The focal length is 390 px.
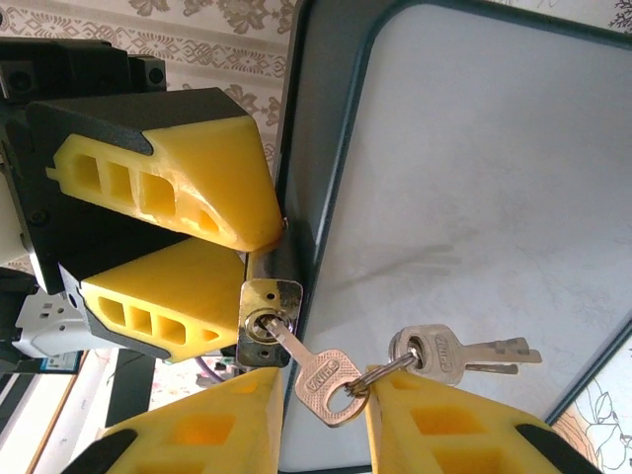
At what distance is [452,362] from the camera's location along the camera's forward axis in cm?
8.4

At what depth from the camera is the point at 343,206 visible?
90 mm

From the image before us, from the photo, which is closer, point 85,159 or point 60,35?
point 85,159

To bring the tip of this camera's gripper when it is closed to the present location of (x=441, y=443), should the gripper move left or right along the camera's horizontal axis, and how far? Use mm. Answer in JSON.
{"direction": "right", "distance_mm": 18}

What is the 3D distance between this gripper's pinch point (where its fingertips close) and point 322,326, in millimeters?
20

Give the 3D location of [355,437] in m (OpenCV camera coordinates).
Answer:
(0.014, 0.078, 0.148)

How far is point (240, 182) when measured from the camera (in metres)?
0.104

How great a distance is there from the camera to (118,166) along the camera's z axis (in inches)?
4.04

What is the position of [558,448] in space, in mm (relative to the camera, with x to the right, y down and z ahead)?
(36, 31, 57)

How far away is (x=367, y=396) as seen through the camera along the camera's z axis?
0.080 metres

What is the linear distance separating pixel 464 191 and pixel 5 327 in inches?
17.55

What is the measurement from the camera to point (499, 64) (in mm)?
78

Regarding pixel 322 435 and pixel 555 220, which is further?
pixel 322 435

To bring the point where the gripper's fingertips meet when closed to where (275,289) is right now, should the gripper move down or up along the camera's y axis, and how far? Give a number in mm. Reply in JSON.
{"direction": "up", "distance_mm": 22}

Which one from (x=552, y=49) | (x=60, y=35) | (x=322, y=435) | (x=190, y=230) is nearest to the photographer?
(x=552, y=49)

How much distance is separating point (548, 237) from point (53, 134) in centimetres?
14.1

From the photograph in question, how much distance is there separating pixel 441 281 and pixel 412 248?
0.057ft

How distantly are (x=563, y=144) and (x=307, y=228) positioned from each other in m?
0.066

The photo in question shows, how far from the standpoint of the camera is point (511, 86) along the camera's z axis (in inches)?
3.21

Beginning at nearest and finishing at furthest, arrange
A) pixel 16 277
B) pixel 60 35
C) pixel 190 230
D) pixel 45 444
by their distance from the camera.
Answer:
pixel 190 230, pixel 16 277, pixel 60 35, pixel 45 444

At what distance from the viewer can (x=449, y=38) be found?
73 millimetres

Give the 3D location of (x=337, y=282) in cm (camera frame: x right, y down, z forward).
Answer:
(0.5, 1.2, 10.3)

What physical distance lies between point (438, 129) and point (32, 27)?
670mm

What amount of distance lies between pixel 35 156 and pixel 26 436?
459.1 centimetres

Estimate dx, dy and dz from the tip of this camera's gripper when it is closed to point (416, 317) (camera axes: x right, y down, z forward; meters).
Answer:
(0.028, -0.011, 0.024)

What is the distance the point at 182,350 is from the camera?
4.99 inches

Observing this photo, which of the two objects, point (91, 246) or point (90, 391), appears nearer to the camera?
point (91, 246)
